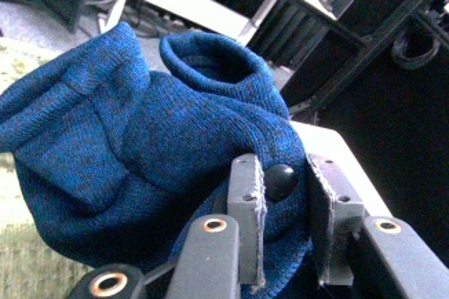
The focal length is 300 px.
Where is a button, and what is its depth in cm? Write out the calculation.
Position in the image: (280, 181)
Endpoints: (280, 164), (280, 200)
Apparent span = 200 - 164 = 36 px
Physical span ≈ 1.3 cm
Distance = focal length · physical span / apparent span = 300 · 1.3 / 36 = 10.8 cm
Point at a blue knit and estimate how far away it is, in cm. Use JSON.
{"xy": [135, 132], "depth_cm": 13.2}
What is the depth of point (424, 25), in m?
1.47
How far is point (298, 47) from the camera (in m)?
2.59
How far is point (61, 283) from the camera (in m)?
0.25
